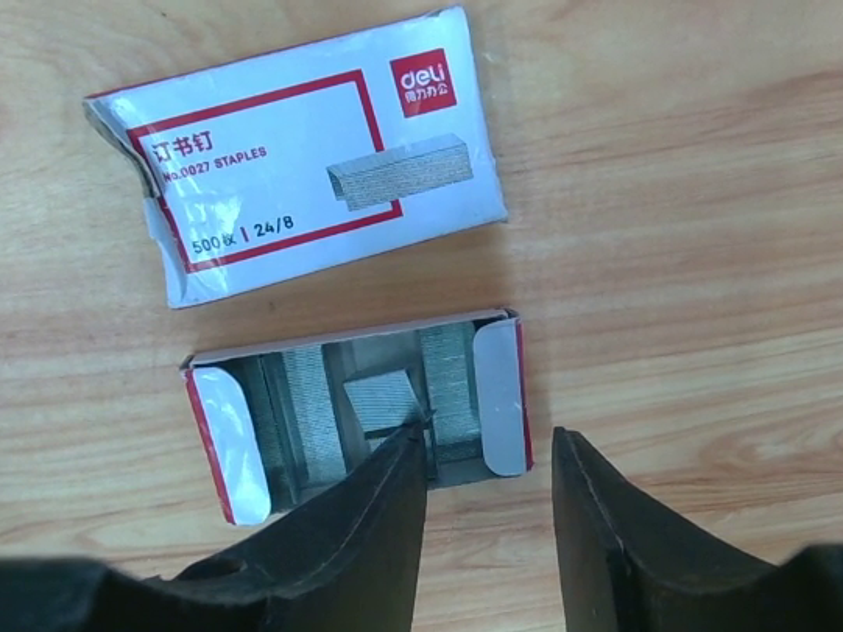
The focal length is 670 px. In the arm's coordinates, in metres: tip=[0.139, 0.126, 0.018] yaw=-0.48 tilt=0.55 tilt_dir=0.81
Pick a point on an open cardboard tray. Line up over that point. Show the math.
Open cardboard tray: at (228, 444)
Spot straight below the gripper: (463, 442)
Gap right in the picture ≈ -0.050 m
Gap up in the picture ≈ 0.007 m
Picture right, in the arm's axes = (cos(yaw), sin(yaw)) = (cos(-0.48), sin(-0.48)) = (0.887, -0.462)
Picture up, in the arm's axes = (-sin(yaw), cos(yaw)) = (0.462, 0.887)
Move = gap right × picture right + gap up × picture up = -0.050 × (0.887, -0.462) + 0.007 × (0.462, 0.887) = (-0.041, 0.029) m
Goal = tip + move = (0.139, 0.126) + (-0.041, 0.029) = (0.098, 0.155) m
Length of the move = √((-0.041)² + 0.029²) = 0.050 m
Lined up to begin with (within 0.02 m)? 0.050 ≥ 0.02, so no
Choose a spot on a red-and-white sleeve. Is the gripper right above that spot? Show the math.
Red-and-white sleeve: at (307, 156)
Spot straight below the gripper: (463, 442)
Gap right in the picture ≈ -0.027 m
Gap up in the picture ≈ 0.064 m
Picture right, in the arm's axes = (cos(yaw), sin(yaw)) = (cos(-0.48), sin(-0.48)) = (0.887, -0.462)
Picture up, in the arm's axes = (-sin(yaw), cos(yaw)) = (0.462, 0.887)
Move = gap right × picture right + gap up × picture up = -0.027 × (0.887, -0.462) + 0.064 × (0.462, 0.887) = (0.006, 0.069) m
Goal = tip + move = (0.139, 0.126) + (0.006, 0.069) = (0.145, 0.195) m
Length of the move = √(0.006² + 0.069²) = 0.069 m
Lined up (within 0.02 m)? 0.069 ≥ 0.02, so no
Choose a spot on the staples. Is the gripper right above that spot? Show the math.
Staples: at (359, 400)
Spot straight below the gripper: (463, 442)
Gap right in the picture ≈ -0.023 m
Gap up in the picture ≈ 0.013 m
Picture right, in the arm's axes = (cos(yaw), sin(yaw)) = (cos(-0.48), sin(-0.48)) = (0.887, -0.462)
Picture up, in the arm's axes = (-sin(yaw), cos(yaw)) = (0.462, 0.887)
Move = gap right × picture right + gap up × picture up = -0.023 × (0.887, -0.462) + 0.013 × (0.462, 0.887) = (-0.014, 0.022) m
Goal = tip + move = (0.139, 0.126) + (-0.014, 0.022) = (0.125, 0.148) m
Length of the move = √((-0.014)² + 0.022²) = 0.026 m
Lined up (within 0.02 m)? 0.026 ≥ 0.02, so no
